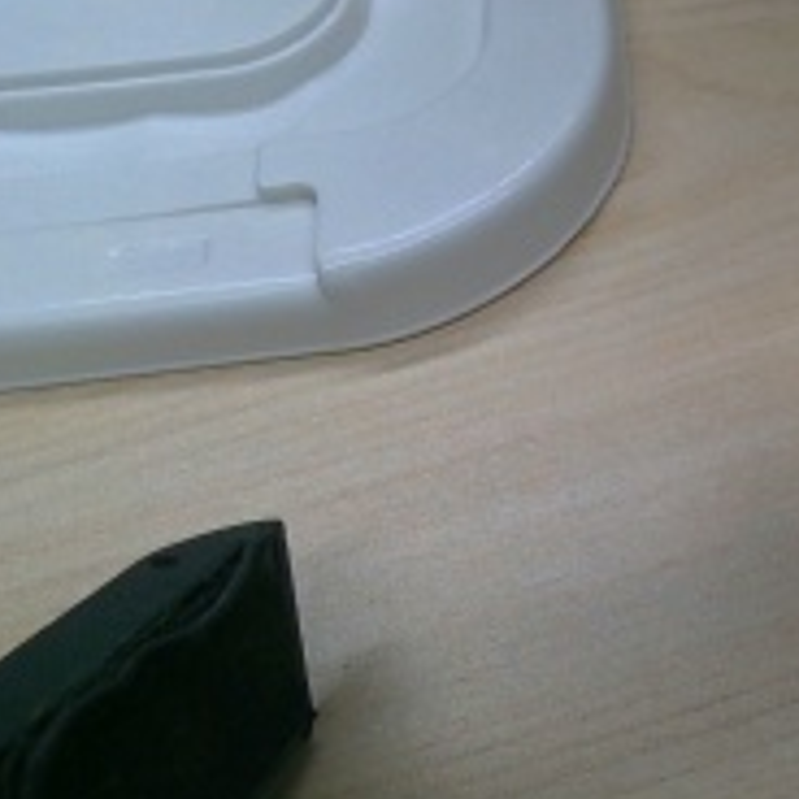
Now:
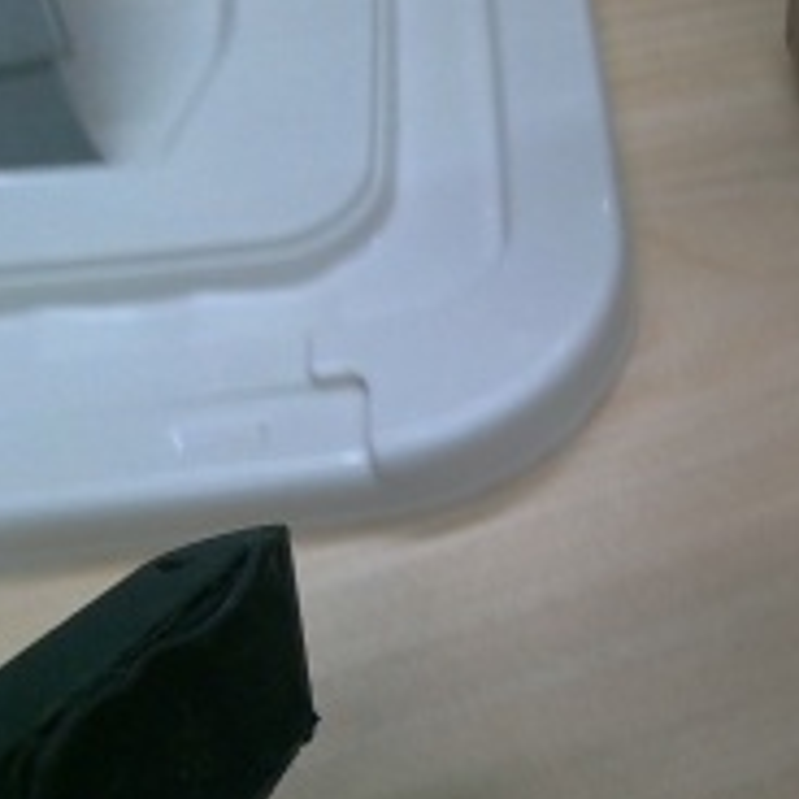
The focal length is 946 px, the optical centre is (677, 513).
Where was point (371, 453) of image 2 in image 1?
[319, 274]
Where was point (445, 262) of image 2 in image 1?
[413, 76]
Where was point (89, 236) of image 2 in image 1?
[34, 53]
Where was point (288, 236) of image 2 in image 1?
[246, 51]
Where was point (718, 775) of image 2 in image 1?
[697, 626]
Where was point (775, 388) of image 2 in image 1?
[783, 216]
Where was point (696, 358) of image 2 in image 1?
[695, 185]
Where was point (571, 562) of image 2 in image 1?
[543, 397]
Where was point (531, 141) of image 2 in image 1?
out of view
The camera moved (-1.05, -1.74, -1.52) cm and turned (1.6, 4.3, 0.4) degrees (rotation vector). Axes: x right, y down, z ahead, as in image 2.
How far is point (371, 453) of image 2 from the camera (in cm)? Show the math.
Match in image 1: (319, 274)
Lens distortion: small
Without the rotation = (319, 274) rotated by (-1.6, -4.3, -0.4) degrees = (236, 298)
Shift in y = 298 − 453 = -155 px
Pixels from centre = 298 − 513 = -215 px
Depth = (focal length × move down − pixels from centre × move ahead) / shift = (946 × (-1.74) − (-215) × (-1.52)) / (-155) = (-1646.04 − 326.8) / (-155) = -1972.84 / (-155) = 12.7 cm
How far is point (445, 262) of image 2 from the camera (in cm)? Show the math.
Match in image 1: (413, 76)
Lens distortion: small
Without the rotation = (413, 76) rotated by (-1.6, -4.3, -0.4) degrees = (336, 100)
Shift in y = 100 − 262 = -162 px
Pixels from centre = 100 − 513 = -413 px
Depth = (focal length × move down − pixels from centre × move ahead) / shift = (946 × (-1.74) − (-413) × (-1.52)) / (-162) = (-1646.04 − 627.76) / (-162) = -2273.8 / (-162) = 14.0 cm
